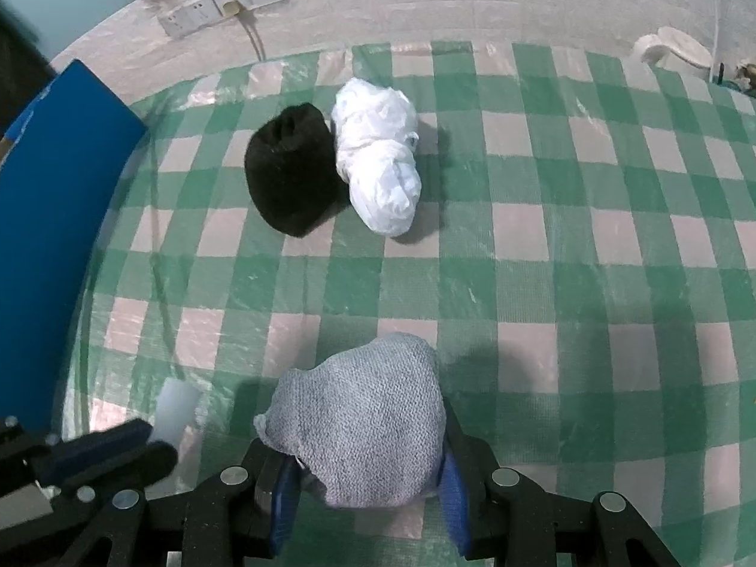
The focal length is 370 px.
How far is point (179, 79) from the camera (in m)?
0.781
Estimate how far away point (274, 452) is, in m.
0.086
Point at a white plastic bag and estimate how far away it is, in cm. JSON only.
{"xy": [376, 123], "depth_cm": 16.9}
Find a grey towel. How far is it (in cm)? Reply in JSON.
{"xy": [362, 420], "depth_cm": 8.3}
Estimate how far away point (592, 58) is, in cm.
18.4
